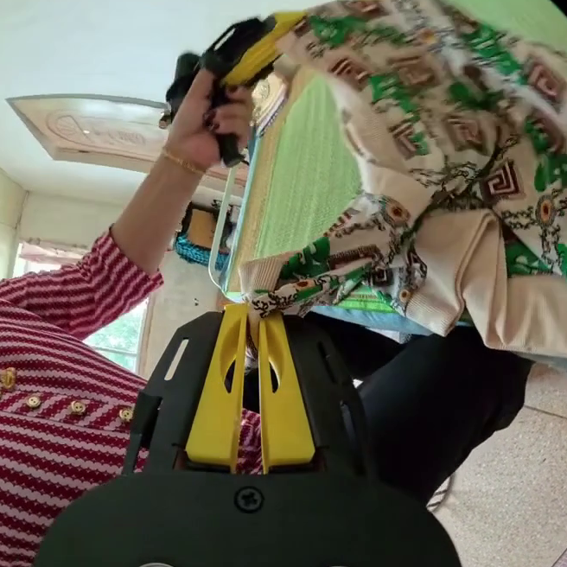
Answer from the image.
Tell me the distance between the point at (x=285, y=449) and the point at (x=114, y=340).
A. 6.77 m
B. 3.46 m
B

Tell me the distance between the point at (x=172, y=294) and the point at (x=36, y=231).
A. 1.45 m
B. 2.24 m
B

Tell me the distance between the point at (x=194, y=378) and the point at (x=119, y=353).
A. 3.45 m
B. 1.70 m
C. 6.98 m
A

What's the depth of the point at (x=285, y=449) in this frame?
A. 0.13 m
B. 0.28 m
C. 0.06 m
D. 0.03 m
C

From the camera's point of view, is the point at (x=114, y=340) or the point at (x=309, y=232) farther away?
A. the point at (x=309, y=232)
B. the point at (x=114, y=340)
B

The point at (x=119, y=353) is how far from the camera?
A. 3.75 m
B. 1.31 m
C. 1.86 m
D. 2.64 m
D

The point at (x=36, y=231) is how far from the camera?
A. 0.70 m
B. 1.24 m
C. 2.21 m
C

